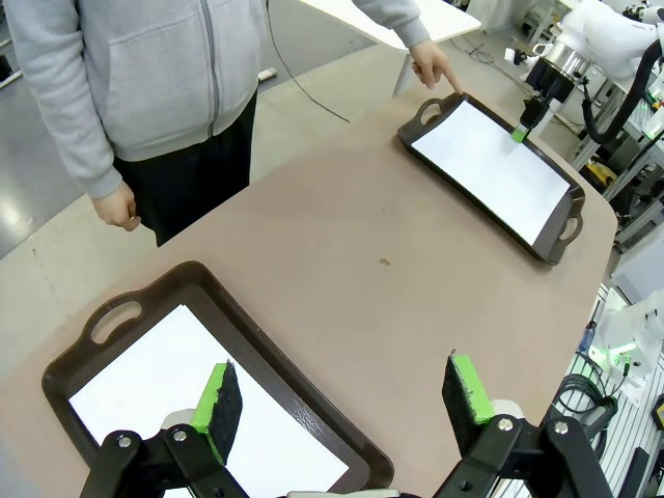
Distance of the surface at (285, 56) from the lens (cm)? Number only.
218.0
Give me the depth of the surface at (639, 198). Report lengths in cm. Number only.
184.9
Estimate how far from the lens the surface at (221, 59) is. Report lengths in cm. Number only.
51.7
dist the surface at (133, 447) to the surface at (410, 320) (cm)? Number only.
47.6
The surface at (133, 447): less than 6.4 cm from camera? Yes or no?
No.
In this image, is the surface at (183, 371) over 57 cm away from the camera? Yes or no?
No.
